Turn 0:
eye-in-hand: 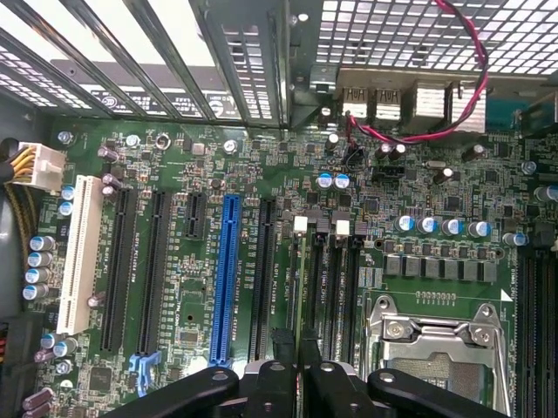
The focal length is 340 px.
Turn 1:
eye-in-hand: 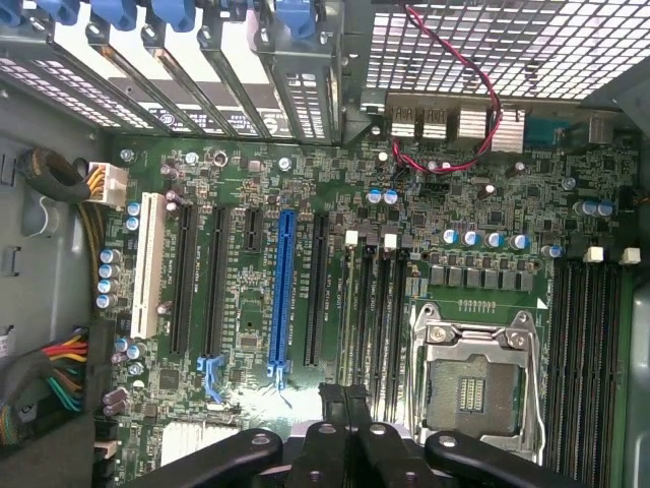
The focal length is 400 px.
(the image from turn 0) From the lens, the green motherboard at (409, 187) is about 8 inches away.
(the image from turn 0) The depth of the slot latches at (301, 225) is 7 inches.
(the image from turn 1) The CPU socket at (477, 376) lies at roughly 9 inches from the camera.
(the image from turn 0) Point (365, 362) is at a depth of 7 inches.
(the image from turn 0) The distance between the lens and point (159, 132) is 8 inches.
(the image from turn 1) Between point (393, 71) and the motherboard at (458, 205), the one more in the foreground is point (393, 71).
